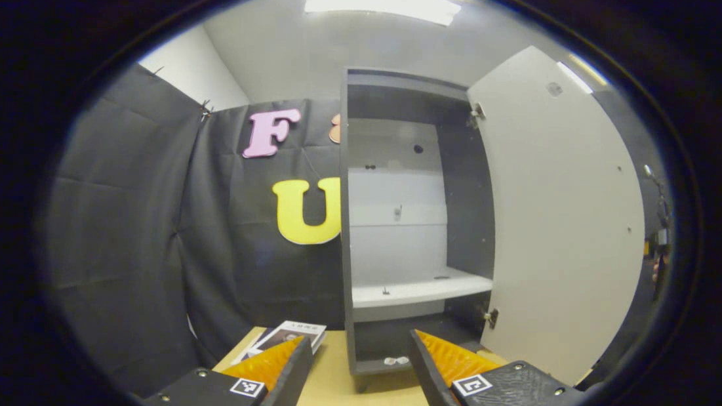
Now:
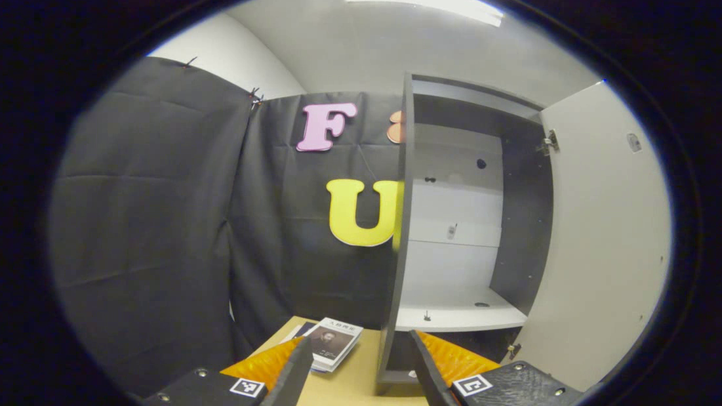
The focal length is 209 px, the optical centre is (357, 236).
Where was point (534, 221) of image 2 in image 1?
[477, 188]
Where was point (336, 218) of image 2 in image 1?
[283, 219]
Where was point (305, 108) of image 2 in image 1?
[252, 117]
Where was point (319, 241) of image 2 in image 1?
[269, 244]
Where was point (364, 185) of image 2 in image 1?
[309, 184]
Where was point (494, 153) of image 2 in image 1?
[429, 138]
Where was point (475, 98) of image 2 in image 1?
[404, 85]
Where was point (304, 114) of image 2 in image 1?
[251, 122]
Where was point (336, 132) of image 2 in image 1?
[280, 137]
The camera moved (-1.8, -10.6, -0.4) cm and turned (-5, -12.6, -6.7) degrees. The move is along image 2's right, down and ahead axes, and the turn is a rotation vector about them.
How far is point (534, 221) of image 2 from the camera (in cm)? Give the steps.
Match in image 1: (477, 188)
Lens distortion: too large to triangulate
Estimated depth ~ 42.7 cm
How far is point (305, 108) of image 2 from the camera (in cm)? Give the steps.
Match in image 1: (252, 117)
Lens distortion: too large to triangulate
Estimated depth ~ 95.4 cm
